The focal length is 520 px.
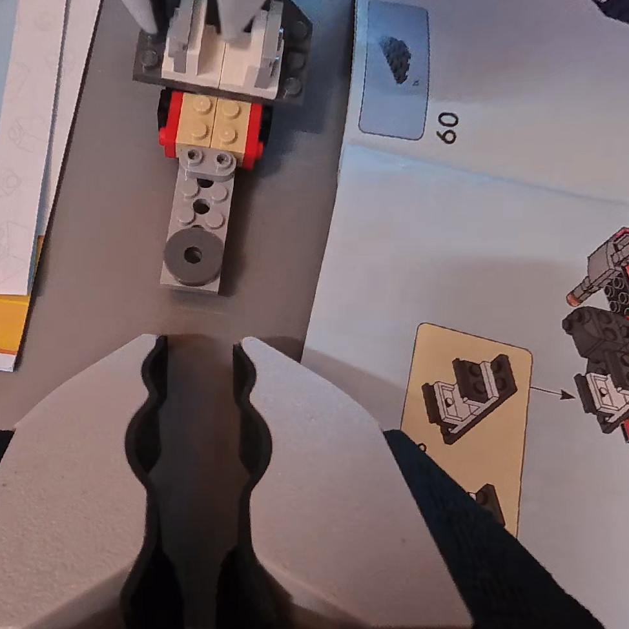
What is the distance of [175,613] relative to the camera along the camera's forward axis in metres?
0.11

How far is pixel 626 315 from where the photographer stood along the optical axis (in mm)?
179

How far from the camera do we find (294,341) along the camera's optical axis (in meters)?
0.15

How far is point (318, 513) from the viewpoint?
76mm

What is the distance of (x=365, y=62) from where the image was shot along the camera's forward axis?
19.1 cm

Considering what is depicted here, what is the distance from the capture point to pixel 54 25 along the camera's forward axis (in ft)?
0.55

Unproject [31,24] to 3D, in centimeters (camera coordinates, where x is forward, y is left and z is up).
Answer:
(16.6, 9.4, 9.3)

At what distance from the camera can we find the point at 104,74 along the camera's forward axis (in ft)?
0.55

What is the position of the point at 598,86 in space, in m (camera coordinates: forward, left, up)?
(0.210, -0.088, 0.072)

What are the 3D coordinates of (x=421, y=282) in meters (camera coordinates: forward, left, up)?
(0.165, -0.028, 0.007)

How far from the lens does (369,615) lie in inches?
2.47

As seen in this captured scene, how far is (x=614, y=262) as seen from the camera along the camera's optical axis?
18.5 centimetres
